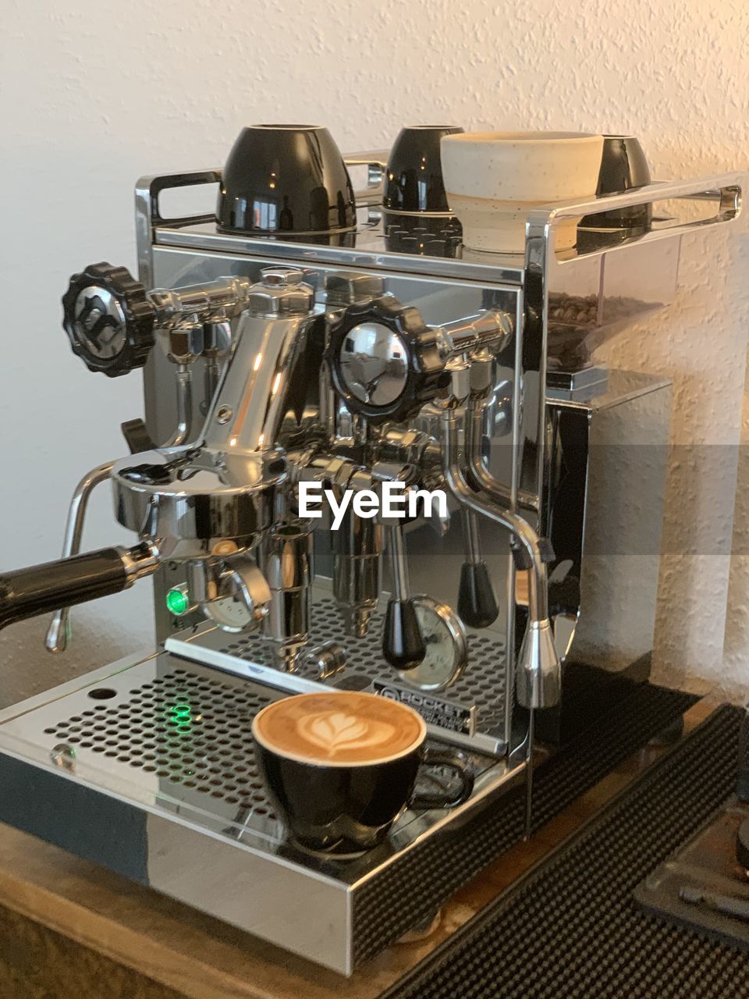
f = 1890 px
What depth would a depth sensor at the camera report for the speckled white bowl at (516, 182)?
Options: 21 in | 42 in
42 in
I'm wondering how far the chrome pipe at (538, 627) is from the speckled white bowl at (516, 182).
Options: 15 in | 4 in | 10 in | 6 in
10 in
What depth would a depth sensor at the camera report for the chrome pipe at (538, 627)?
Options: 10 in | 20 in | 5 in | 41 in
41 in
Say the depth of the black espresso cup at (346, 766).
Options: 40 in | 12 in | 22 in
40 in
